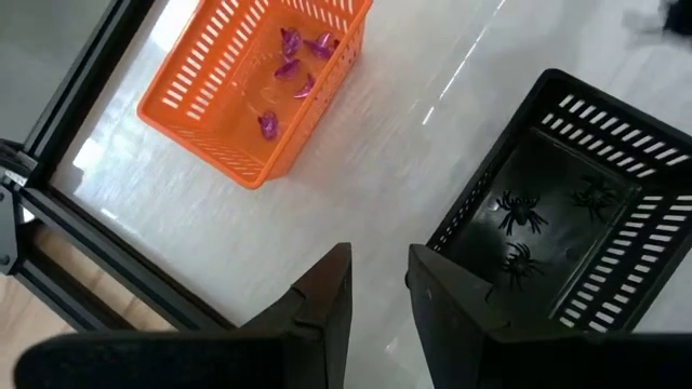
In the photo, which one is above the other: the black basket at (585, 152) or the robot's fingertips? The black basket at (585, 152)
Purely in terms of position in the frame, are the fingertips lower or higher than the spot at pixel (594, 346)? Higher
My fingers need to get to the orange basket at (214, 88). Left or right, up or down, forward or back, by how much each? 12.2 cm left / 4.2 cm up / 20.6 cm forward
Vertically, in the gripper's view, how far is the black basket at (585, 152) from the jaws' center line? 0.3 cm up
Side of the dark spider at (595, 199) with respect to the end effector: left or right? Right
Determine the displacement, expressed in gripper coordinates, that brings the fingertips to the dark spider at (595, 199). 15.8 cm right / 2.7 cm down / 12.7 cm forward
